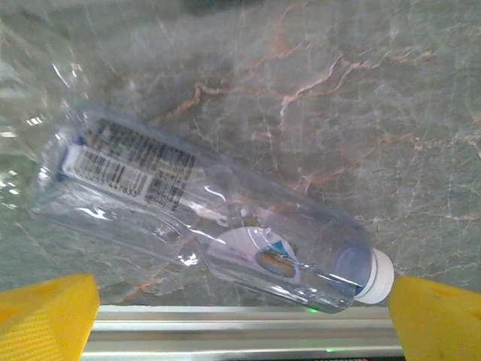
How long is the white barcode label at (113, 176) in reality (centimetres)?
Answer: Approx. 3.1 centimetres
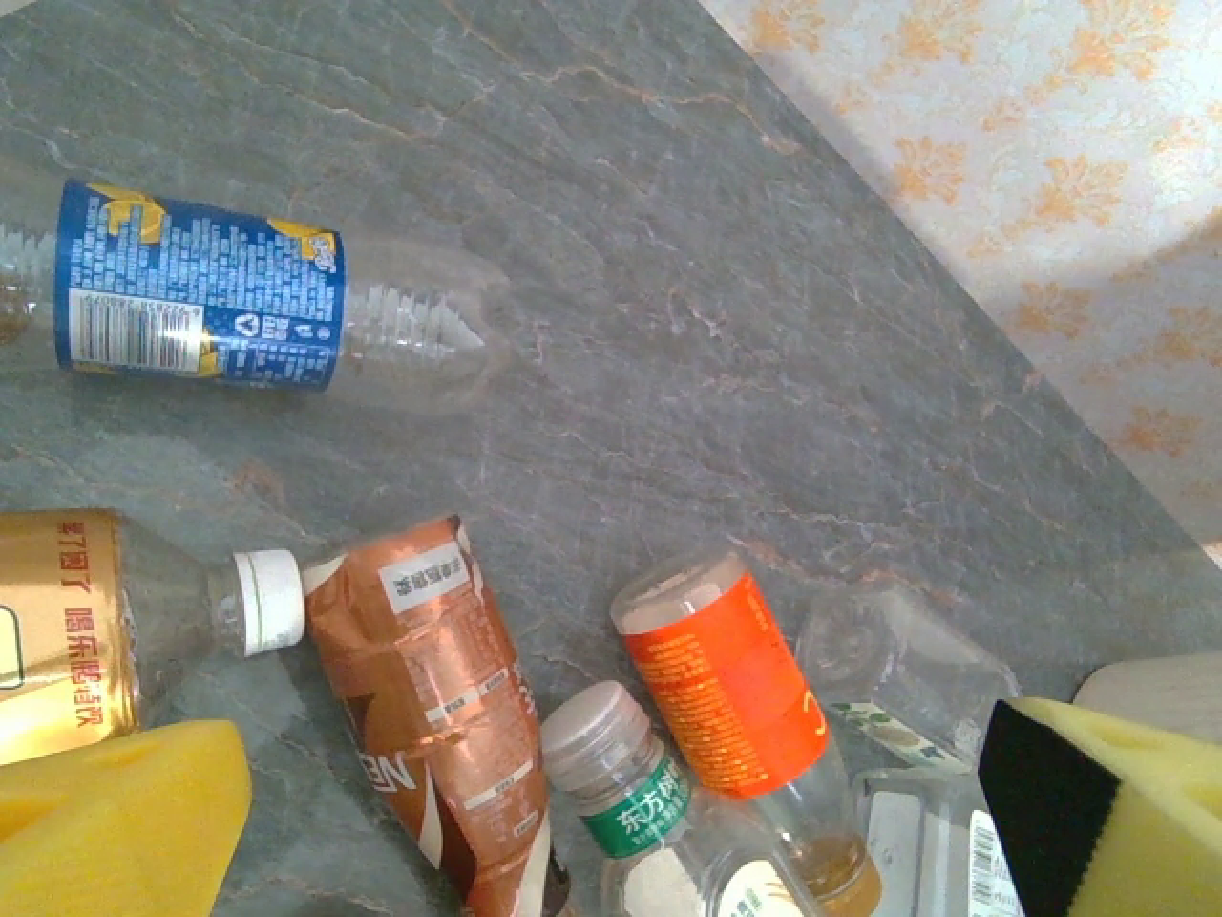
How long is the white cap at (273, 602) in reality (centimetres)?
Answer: Approx. 2.9 centimetres
